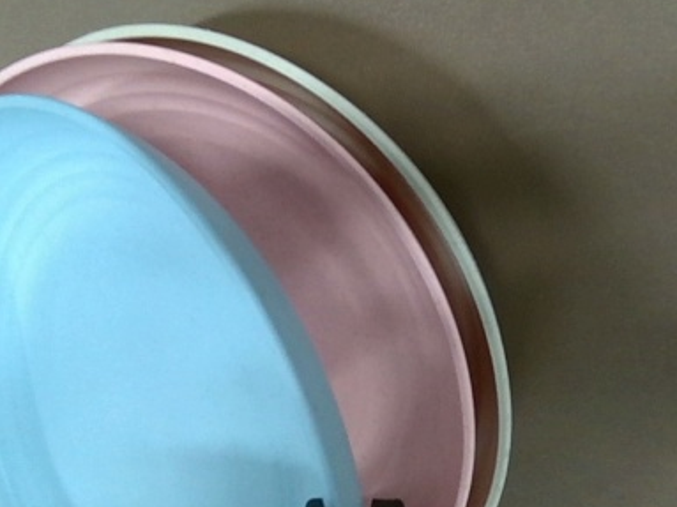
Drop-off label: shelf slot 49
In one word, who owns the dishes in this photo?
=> Unknown
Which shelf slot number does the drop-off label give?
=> The drop-off label gives shelf slot 49.
What depth would a depth sensor at the camera report for point <172, 182>? Report lengths in cm. Return JSON.
=> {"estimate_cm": 14.6}
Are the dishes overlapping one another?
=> Yes, the dishes are stacked so that they overlap.
Which of point <68, 435> and point <421, 244> is at the greater distance from the camera? Return JSON.
=> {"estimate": "point <68, 435>"}
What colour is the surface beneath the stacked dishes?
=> Brown
Give me the depth of the beige plate @ <486, 324>. Report lengths in cm. Return JSON.
=> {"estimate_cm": 18.3}
the depth at point <246, 105>? Report lengths in cm. Return JSON.
=> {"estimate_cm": 19.9}
